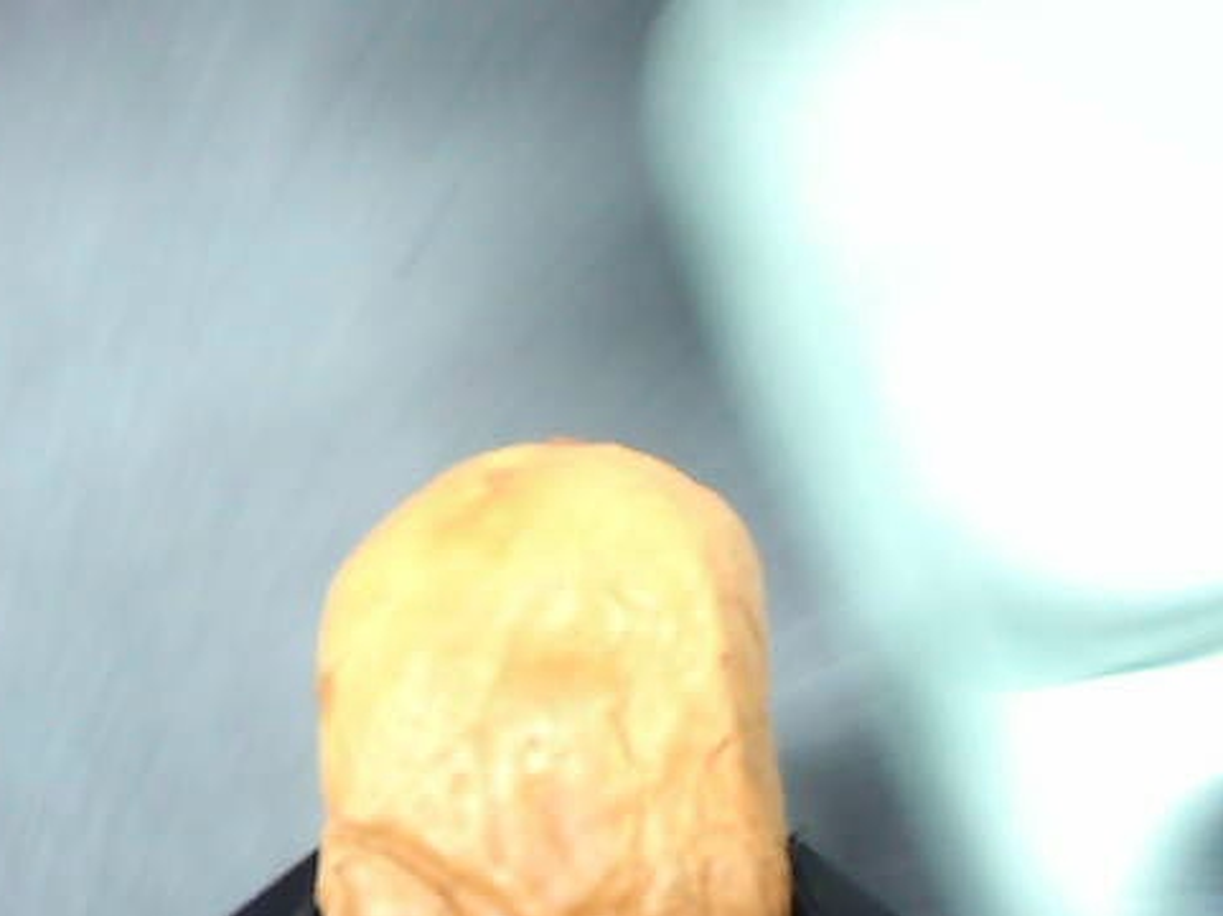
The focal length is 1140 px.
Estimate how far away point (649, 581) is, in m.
0.106
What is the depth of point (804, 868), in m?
0.112
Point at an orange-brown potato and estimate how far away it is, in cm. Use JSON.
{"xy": [553, 866], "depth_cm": 9.2}
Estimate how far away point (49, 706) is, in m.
0.244
